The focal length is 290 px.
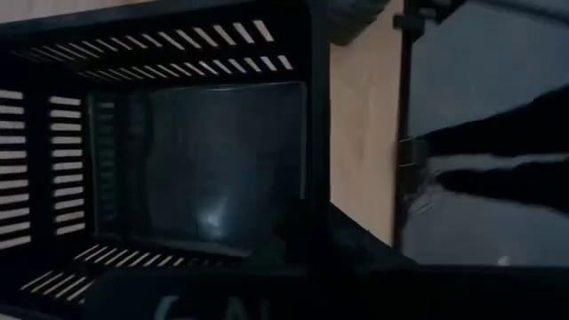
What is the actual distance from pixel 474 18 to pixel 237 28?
59.3 centimetres

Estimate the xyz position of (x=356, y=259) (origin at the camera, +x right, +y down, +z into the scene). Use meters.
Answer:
(0.015, 0.021, 0.062)

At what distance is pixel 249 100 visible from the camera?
21.2 centimetres

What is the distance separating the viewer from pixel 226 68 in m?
0.187

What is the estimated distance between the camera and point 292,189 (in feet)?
0.668

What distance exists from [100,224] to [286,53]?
212 mm

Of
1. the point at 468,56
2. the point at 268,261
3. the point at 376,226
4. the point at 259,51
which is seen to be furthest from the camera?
the point at 468,56

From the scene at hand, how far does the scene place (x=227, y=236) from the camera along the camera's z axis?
0.215m

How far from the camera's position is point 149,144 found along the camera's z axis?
0.774ft

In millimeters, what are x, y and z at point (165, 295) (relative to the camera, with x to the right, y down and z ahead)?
(-14, 16, 34)

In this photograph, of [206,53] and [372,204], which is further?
[372,204]

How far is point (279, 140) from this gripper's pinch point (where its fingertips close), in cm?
10.4

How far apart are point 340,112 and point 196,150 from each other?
12.14 inches

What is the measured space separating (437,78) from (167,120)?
18.70 inches

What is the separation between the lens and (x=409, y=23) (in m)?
0.513

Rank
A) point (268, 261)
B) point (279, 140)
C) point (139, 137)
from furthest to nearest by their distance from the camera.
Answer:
point (139, 137), point (279, 140), point (268, 261)

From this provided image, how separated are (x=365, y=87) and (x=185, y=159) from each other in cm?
36.3

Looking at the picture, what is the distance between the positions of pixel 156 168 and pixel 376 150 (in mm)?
354

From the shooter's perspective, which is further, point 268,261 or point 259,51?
point 259,51

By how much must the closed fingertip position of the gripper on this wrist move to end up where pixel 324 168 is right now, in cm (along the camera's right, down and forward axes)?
(0.3, -1.7, -1.4)

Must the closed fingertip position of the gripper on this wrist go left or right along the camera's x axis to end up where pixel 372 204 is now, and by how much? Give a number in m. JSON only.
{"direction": "right", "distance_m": 0.128}

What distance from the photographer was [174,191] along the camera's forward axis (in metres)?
0.229

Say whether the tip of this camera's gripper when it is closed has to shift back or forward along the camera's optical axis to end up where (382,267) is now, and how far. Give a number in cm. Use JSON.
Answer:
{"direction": "back", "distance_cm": 5.1}

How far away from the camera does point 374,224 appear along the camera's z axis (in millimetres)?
460

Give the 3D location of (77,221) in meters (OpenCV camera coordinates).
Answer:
(-0.175, 0.049, 0.239)

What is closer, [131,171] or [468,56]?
[131,171]

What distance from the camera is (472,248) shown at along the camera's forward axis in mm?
479
